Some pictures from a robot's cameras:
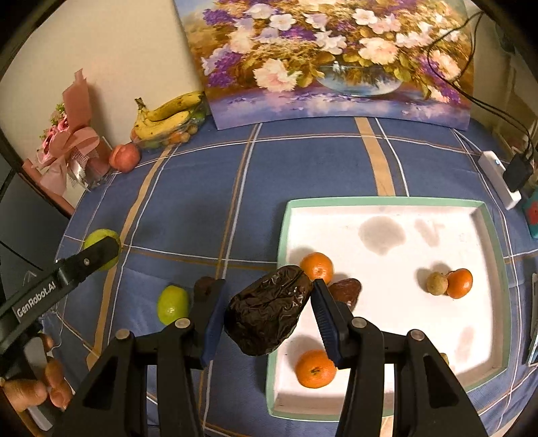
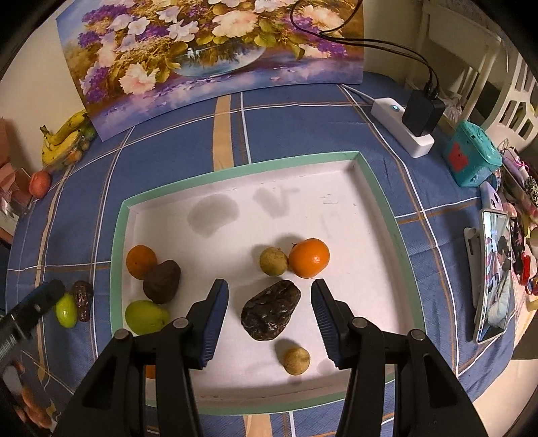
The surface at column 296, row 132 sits 26 cm from the camera.
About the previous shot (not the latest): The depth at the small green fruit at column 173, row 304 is 20 cm.
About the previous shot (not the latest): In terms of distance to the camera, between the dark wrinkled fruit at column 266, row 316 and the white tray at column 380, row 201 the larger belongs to the white tray.
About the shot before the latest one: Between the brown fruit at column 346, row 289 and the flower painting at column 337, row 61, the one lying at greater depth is the flower painting.
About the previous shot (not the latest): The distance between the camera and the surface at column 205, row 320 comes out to 8 cm.
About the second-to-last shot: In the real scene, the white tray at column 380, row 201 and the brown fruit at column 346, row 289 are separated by 11 cm, point to point.
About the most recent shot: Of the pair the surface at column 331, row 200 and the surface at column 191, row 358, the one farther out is the surface at column 331, row 200.
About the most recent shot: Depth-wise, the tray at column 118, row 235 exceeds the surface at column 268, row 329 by 5 cm.
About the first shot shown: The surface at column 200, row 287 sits 21 cm from the camera.
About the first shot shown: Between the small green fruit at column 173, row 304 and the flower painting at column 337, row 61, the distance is 45 cm.
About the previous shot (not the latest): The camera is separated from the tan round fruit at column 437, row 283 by 15 cm.
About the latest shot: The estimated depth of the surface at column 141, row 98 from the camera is 28 cm.
